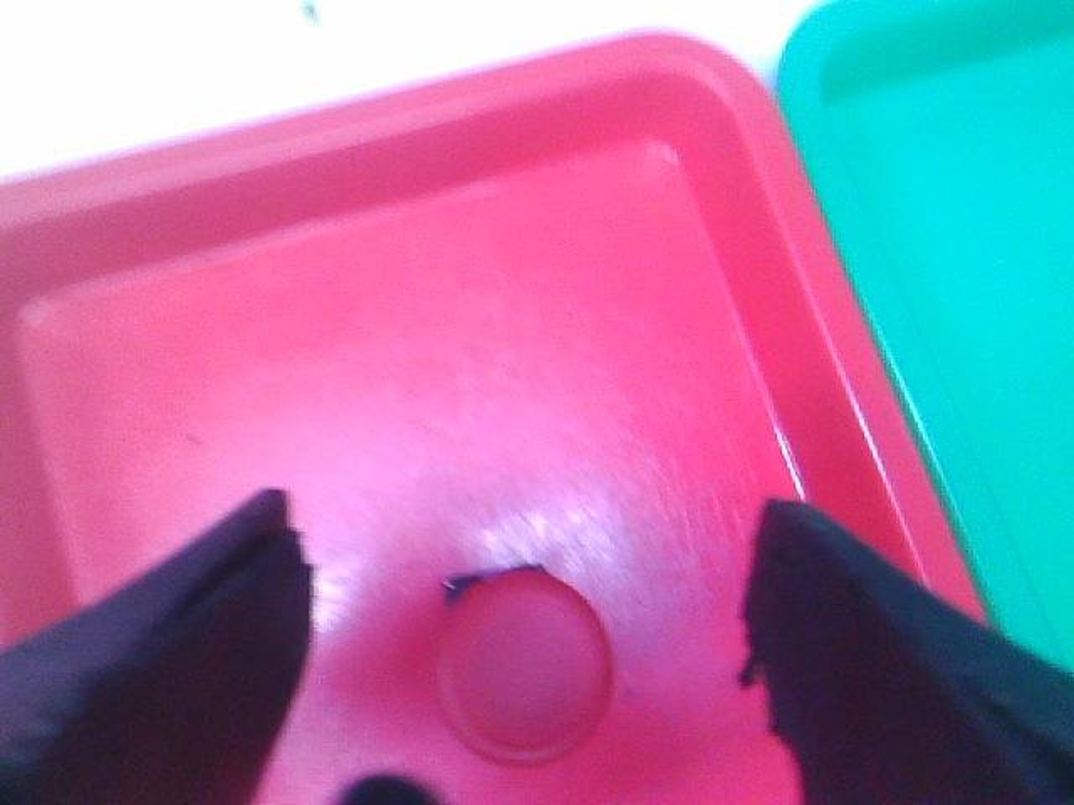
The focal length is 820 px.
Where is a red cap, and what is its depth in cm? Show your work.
Pixel: (524, 663)
Edge pixels: (437, 664), (613, 664)
Apparent size = 613 − 437 = 176 px
Real size ≈ 3.7 cm
Depth = focal length × real size / apparent size = 820 × 3.7 / 176 = 17.2 cm
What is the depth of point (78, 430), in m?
0.24
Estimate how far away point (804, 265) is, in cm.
24.0
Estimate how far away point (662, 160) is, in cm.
28.0
